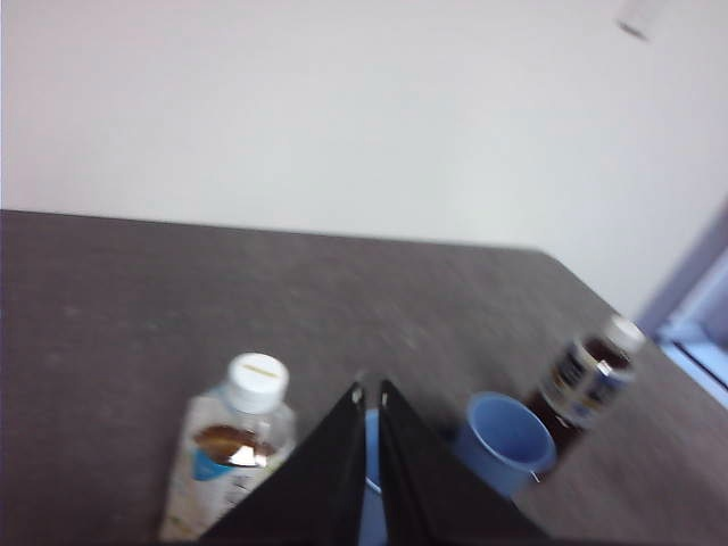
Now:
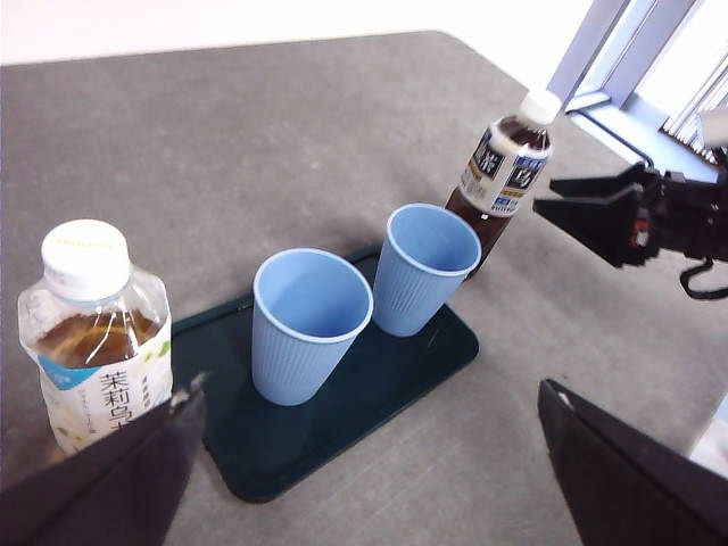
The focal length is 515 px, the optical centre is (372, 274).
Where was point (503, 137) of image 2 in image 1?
[587, 352]
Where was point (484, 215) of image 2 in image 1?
[562, 420]
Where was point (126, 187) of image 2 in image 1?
[257, 332]
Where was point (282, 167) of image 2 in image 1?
[383, 340]
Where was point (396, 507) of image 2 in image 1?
out of view
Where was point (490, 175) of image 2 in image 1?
[572, 385]
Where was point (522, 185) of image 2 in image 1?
[603, 401]
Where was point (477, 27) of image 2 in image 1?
[574, 252]
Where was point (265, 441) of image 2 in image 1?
out of view
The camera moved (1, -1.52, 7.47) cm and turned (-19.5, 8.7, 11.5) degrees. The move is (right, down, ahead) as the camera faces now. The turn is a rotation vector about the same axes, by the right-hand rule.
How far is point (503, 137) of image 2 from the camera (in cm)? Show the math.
Match in image 1: (587, 352)
Lens distortion: small
Without the rotation = (587, 352) rotated by (19.5, -8.7, -11.5) degrees = (496, 140)
Parallax in x = 496 - 503 = -7 px, too small to triangulate
Estimated depth ~ 46.0 cm
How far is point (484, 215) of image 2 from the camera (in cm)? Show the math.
Match in image 1: (562, 420)
Lens distortion: small
Without the rotation = (562, 420) rotated by (19.5, -8.7, -11.5) degrees = (480, 209)
Parallax in y = 209 - 215 = -6 px, too small to triangulate
Estimated depth ~ 50.6 cm
